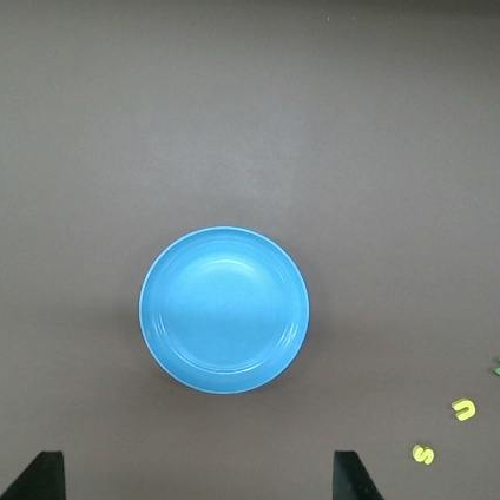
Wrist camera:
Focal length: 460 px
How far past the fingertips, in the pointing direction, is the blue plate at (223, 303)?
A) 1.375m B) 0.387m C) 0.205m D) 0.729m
B) 0.387m
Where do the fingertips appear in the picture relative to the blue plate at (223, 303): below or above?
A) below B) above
A) below
